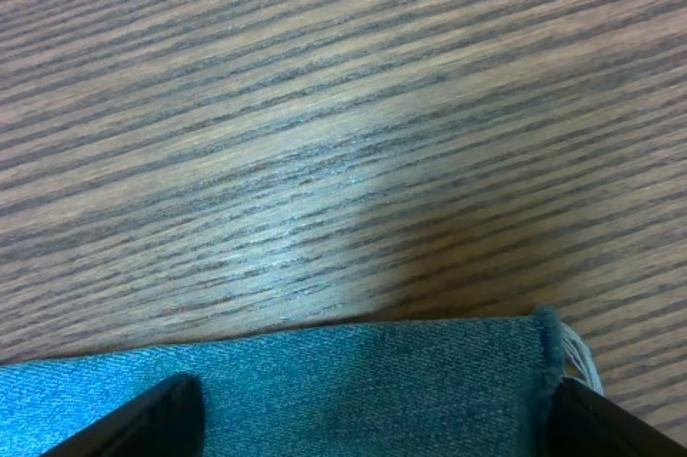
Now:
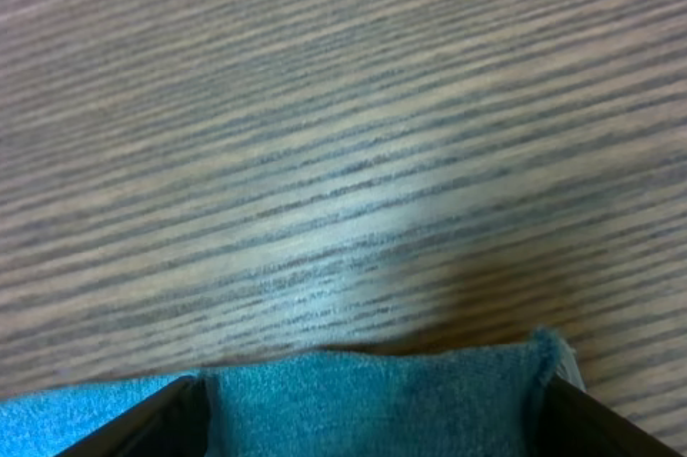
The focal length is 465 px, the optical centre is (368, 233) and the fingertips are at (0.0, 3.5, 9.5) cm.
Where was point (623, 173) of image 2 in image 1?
[562, 78]
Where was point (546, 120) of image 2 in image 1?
[485, 24]
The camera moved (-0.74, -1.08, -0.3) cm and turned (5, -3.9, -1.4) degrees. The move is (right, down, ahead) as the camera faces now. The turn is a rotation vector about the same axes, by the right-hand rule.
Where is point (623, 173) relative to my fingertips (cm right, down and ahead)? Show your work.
In image 1: (562, 78)
Lens distortion: small
With the camera's turn undone = (562, 78) rotated by (-5, 3.9, 1.4) degrees = (598, 123)
Shift in y = 123 - 173 = -50 px
Pixels from centre = 123 - 233 = -110 px
Depth = (focal length * move down - pixels from centre * move ahead) / shift = (465 * (-1.08) - (-110) * (-0.3)) / (-50) = (-502.2 - 33) / (-50) = -535.2 / (-50) = 10.7 cm
Right of the camera = (x - centre x) * depth / focal length = (623 - 368) * 10.7 / 465 = 5.9 cm
Down from the camera = (y - centre y) * depth / focal length = (173 - 233) * 10.7 / 465 = -1.4 cm
Offset = (right, down, depth) - fingertips = (5.9, -1.4, 10.7) - (0.0, 3.5, 9.5) = (5.9, -4.9, 1.2) cm
Is that point where the fingertips would close? no
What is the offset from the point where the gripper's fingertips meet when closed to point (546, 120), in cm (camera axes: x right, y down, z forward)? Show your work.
In image 1: (485, 24)
Lens distortion: small
With the camera's turn undone = (485, 24) rotated by (-5, 3.9, 1.4) degrees = (519, 71)
Shift in y = 71 - 120 = -49 px
Pixels from centre = 71 - 233 = -162 px
Depth = (focal length * move down - pixels from centre * move ahead) / shift = (465 * (-1.08) - (-162) * (-0.3)) / (-49) = (-502.2 - 48.6) / (-49) = -550.8 / (-49) = 11.2 cm
Right of the camera = (x - centre x) * depth / focal length = (546 - 368) * 11.2 / 465 = 4.3 cm
Down from the camera = (y - centre y) * depth / focal length = (120 - 233) * 11.2 / 465 = -2.7 cm
Offset = (right, down, depth) - fingertips = (4.3, -2.7, 11.2) - (0.0, 3.5, 9.5) = (4.3, -6.2, 1.7) cm
Is that point where the fingertips would close? no
